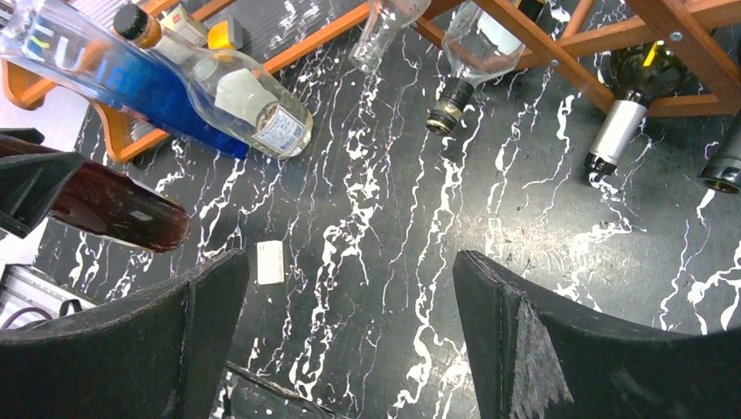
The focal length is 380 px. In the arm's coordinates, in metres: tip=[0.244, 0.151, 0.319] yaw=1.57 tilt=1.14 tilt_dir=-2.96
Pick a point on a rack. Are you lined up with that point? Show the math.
Rack: at (670, 21)
Going straight down, the gripper lands at: (459, 286)
Gap right in the image ≈ 0.174 m
Gap up in the image ≈ 0.165 m
Image right, in the arm's axes = (cos(yaw), sin(yaw)) = (cos(1.57), sin(1.57)) = (0.001, 1.000)
Image up, in the arm's axes = (-sin(yaw), cos(yaw)) = (-1.000, 0.001)
Move = gap right × image right + gap up × image up = 0.174 × (0.001, 1.000) + 0.165 × (-1.000, 0.001) = (-0.165, 0.174) m
Goal = tip + move = (0.244, 0.151) + (-0.165, 0.174) = (0.079, 0.325) m
Distance to move = √((-0.165)² + 0.174²) = 0.240 m
Lined up (within 0.02 m)? 0.240 ≥ 0.02, so no
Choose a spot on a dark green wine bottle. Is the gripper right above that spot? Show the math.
Dark green wine bottle: at (647, 72)
Going straight down, the gripper lands at: (459, 286)
Gap right in the image ≈ 0.188 m
Gap up in the image ≈ 0.182 m
Image right, in the arm's axes = (cos(yaw), sin(yaw)) = (cos(1.57), sin(1.57)) = (0.001, 1.000)
Image up, in the arm's axes = (-sin(yaw), cos(yaw)) = (-1.000, 0.001)
Move = gap right × image right + gap up × image up = 0.188 × (0.001, 1.000) + 0.182 × (-1.000, 0.001) = (-0.182, 0.188) m
Goal = tip + move = (0.244, 0.151) + (-0.182, 0.188) = (0.062, 0.339) m
Distance to move = √((-0.182)² + 0.188²) = 0.262 m
Lined up (within 0.02 m)? 0.262 ≥ 0.02, so no
